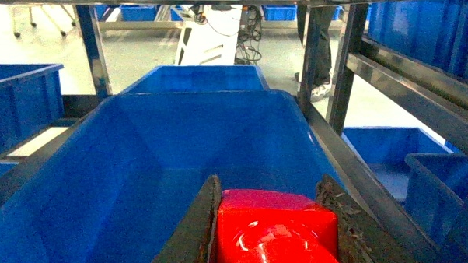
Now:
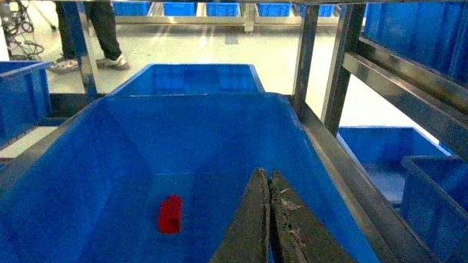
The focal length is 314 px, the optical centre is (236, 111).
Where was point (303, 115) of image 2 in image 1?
[308, 115]
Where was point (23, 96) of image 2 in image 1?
[38, 97]
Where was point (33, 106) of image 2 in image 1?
[46, 107]
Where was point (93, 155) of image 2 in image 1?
[106, 149]
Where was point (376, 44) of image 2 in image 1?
[380, 45]
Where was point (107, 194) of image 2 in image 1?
[119, 187]
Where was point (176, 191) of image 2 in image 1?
[184, 185]
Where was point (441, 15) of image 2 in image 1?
[442, 14]
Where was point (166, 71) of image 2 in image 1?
[174, 72]
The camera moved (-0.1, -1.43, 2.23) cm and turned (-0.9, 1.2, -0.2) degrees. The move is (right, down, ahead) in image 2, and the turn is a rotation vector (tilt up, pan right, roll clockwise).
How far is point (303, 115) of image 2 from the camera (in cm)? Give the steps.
Match in image 1: (308, 115)
Lens distortion: small
Without the rotation = (308, 115) rotated by (0.9, -1.2, 0.2) degrees = (301, 110)
Shift in y = 110 − 115 = -5 px, too small to triangulate
Depth ≈ 88.5 cm
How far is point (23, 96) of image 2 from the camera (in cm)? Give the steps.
Match in image 1: (38, 97)
Lens distortion: small
Without the rotation = (38, 97) rotated by (0.9, -1.2, 0.2) degrees = (29, 91)
Shift in x = 29 − 23 = 6 px, too small to triangulate
Depth ≈ 87.6 cm
